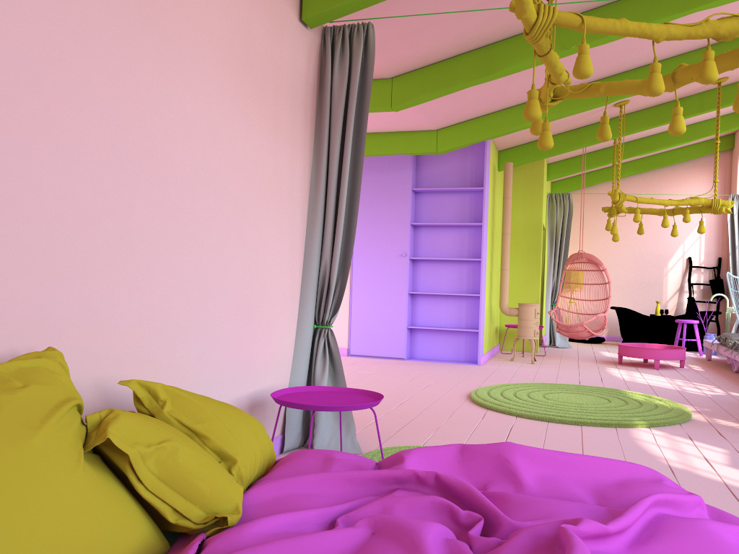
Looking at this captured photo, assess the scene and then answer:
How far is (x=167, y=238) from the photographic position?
9.03 ft

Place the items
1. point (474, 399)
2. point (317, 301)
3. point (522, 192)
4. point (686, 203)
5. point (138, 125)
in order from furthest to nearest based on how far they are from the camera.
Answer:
point (522, 192) > point (686, 203) > point (474, 399) > point (317, 301) > point (138, 125)

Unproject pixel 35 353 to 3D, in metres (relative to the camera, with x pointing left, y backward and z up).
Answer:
(0.99, -1.89, -0.20)

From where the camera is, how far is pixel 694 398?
251 inches

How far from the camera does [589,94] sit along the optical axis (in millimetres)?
4420

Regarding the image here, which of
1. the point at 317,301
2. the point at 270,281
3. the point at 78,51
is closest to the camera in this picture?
the point at 78,51

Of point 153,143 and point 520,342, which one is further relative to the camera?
point 520,342

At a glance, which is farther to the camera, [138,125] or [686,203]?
[686,203]

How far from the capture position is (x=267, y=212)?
143 inches

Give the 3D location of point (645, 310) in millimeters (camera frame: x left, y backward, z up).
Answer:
(-5534, -12831, -525)

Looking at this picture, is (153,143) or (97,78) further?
(153,143)

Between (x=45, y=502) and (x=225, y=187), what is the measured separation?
79.8 inches

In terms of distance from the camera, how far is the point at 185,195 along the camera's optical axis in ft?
9.43

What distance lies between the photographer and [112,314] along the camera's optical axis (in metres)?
2.44

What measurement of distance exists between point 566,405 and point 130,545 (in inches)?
178

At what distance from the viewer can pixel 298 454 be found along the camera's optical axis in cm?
244

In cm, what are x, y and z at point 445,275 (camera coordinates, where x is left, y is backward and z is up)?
(-105, -880, 12)

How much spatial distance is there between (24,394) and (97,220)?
908 mm

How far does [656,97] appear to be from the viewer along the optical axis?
851 cm

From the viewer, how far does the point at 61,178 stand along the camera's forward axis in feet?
7.16

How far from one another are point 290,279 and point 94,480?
95.6 inches

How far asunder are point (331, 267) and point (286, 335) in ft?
1.83

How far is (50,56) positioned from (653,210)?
8.82m
